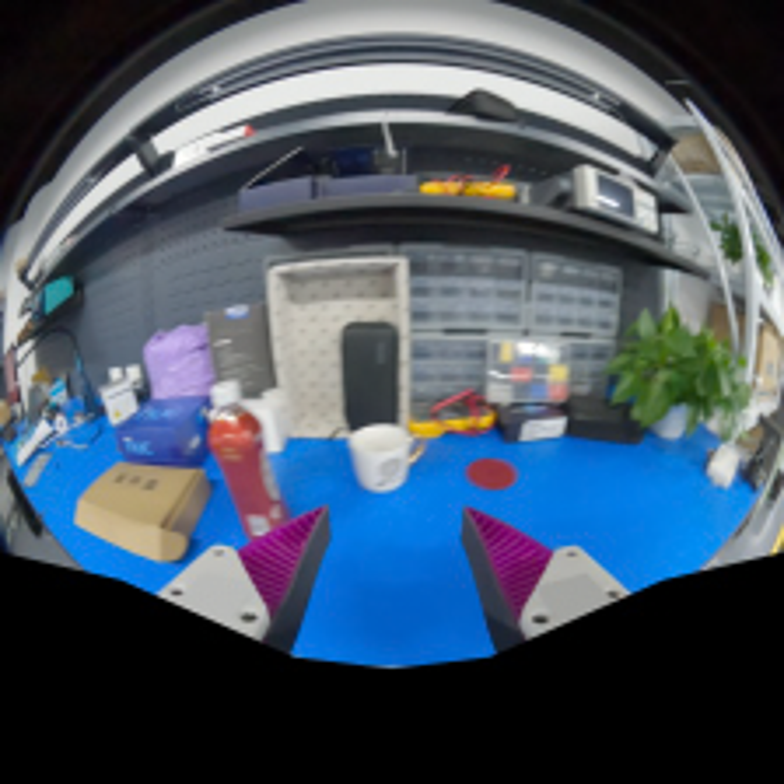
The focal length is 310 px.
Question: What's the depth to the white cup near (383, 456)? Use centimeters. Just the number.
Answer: 42.6

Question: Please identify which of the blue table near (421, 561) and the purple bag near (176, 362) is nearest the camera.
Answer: blue table

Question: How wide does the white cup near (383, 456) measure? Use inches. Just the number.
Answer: 3.3

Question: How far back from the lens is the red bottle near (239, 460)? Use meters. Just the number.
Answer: 0.296

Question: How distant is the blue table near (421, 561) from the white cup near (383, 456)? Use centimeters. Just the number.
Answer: 15.7

